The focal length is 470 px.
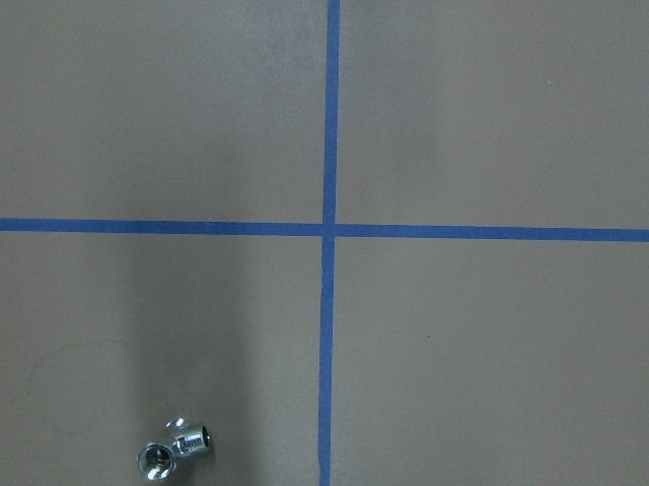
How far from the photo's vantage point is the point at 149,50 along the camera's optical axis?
0.369 meters

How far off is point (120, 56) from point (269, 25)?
120 millimetres

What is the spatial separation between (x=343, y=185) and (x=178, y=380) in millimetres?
202

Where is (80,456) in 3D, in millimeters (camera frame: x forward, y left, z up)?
(366, 192, -169)

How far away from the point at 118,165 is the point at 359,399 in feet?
0.874

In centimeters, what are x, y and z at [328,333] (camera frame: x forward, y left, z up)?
(37.3, -0.3, -7.4)

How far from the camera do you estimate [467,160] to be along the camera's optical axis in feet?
1.239

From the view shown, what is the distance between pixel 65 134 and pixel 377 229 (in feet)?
0.843

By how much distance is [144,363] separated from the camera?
0.368 meters

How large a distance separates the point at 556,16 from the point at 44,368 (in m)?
0.497

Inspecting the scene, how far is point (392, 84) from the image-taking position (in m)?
0.376

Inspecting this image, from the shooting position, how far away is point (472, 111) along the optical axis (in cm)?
37.8

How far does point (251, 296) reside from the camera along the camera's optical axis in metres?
0.371

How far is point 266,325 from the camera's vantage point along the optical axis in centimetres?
37.2

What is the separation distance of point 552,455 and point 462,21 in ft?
1.182

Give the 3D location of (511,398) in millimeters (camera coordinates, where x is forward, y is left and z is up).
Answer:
(379, -152, -128)

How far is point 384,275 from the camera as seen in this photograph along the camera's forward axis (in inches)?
14.77

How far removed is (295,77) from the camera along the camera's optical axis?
373 millimetres
